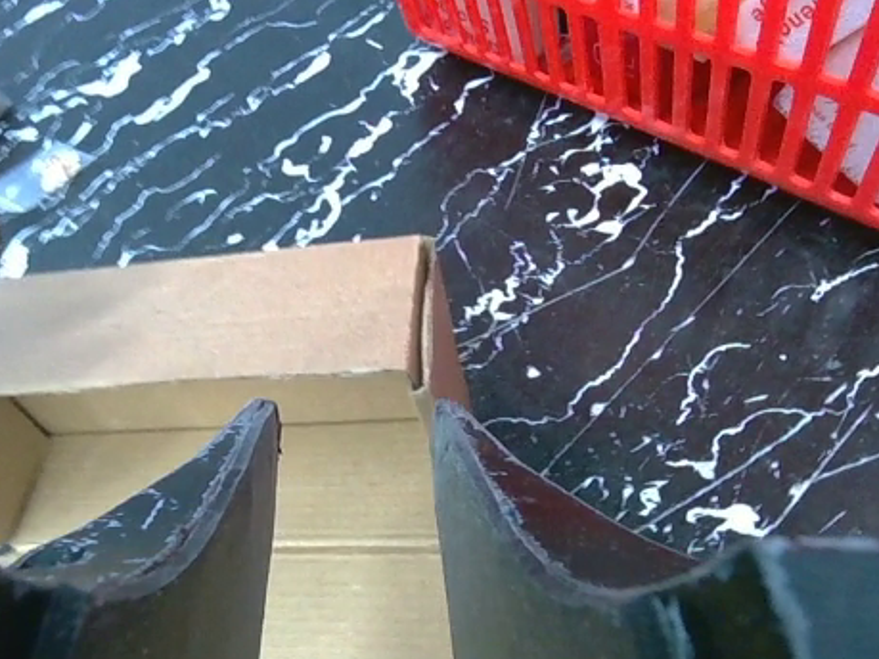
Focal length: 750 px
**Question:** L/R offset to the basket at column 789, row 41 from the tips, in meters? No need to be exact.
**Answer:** Right 0.13 meters

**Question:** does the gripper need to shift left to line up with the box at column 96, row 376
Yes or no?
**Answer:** Yes

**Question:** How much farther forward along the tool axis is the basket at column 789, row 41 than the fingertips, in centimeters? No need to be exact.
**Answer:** Roughly 14 centimeters

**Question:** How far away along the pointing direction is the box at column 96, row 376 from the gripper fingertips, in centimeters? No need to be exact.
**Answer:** Roughly 3 centimeters

